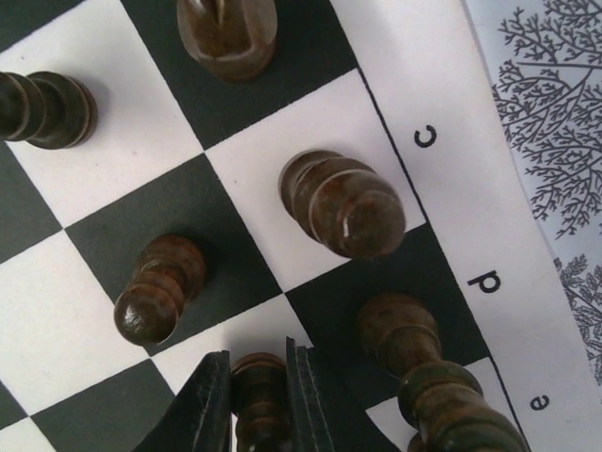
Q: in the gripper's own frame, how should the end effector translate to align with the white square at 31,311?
Translate 6 centimeters left and 1 centimeter up.
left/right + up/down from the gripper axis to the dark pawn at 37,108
It needs 4 centimeters left and 6 centimeters up.
